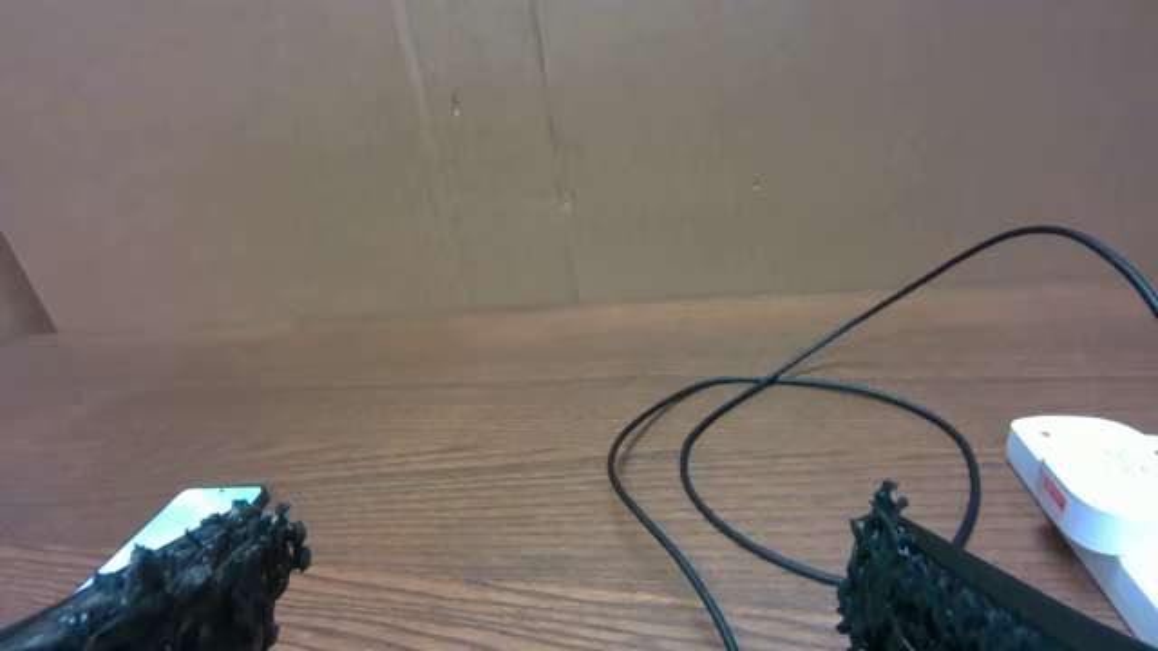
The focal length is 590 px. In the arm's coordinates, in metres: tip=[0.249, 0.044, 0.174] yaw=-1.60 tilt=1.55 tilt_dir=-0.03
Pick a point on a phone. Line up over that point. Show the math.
Phone: pixel (210, 498)
Going straight down, the gripper lands: below the picture
Error right in the picture ≈ -0.298 m
Error up in the picture ≈ 0.253 m
Picture right, in the arm's axes = (cos(yaw), sin(yaw)) = (cos(-1.60), sin(-1.60)) = (-0.029, -1.000)
Picture up, in the arm's axes = (-sin(yaw), cos(yaw)) = (1.000, -0.029)
Move = error right × picture right + error up × picture up = -0.298 × (-0.029, -1.000) + 0.253 × (1.000, -0.029) = (0.262, 0.291) m
Target = tip + move = (0.249, 0.044) + (0.262, 0.291) = (0.511, 0.335) m
Length of the move = √(0.262² + 0.291²) = 0.392 m
Lined up before the move (within 0.02 m)? 0.392 ≥ 0.02, so no
